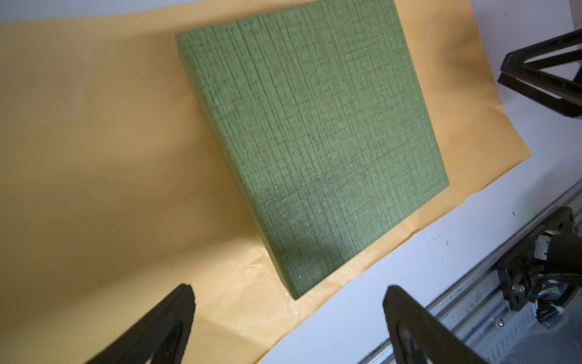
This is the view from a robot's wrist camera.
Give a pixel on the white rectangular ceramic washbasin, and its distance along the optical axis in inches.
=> not in the image
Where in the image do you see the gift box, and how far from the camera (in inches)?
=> x=315, y=142, 4.2 in
